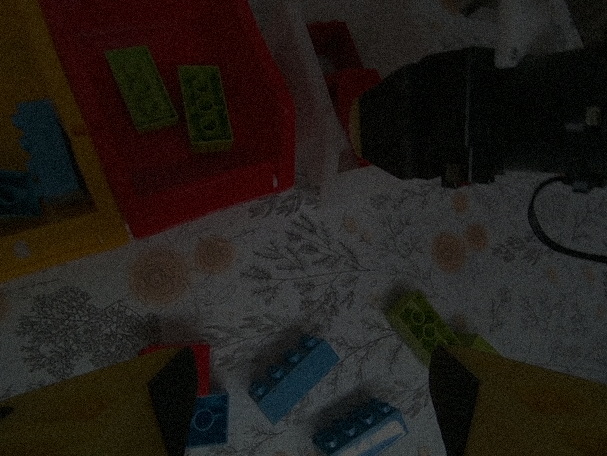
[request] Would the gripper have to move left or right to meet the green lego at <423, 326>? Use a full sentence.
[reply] To reach the green lego at <423, 326>, the hand has to go right.
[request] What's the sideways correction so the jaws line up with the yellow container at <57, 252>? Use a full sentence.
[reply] Measured sideways from the fingers, the position of the yellow container at <57, 252> is 15.1 cm left.
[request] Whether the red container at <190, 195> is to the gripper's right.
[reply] No.
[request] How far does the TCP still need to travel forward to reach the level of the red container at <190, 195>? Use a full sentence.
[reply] The axial distance from the jaws to the red container at <190, 195> is 15.9 cm.
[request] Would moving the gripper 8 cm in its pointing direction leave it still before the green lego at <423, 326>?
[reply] Yes.
